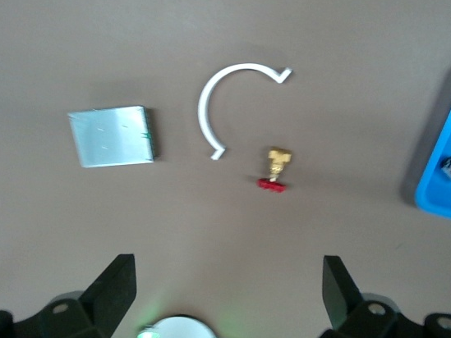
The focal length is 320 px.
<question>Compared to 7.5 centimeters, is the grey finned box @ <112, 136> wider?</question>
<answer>Yes</answer>
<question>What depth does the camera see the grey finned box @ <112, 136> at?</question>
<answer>Maybe 54.4 centimeters.</answer>
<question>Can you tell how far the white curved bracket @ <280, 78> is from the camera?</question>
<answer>Roughly 51.2 centimeters from the viewpoint.</answer>
